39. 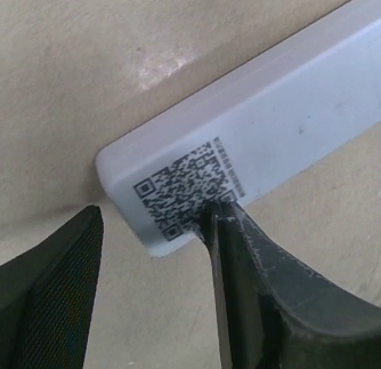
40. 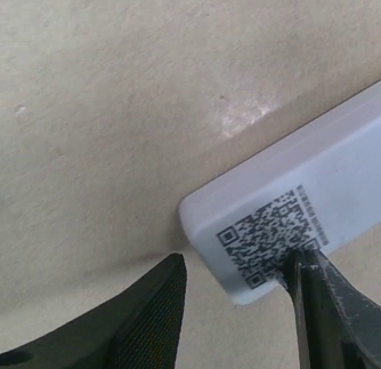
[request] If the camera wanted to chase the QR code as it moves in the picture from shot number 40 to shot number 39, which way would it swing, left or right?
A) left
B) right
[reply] A) left
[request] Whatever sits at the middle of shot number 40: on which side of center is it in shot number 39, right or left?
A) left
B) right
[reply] A) left
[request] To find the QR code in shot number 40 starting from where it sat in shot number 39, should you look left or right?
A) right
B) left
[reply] A) right
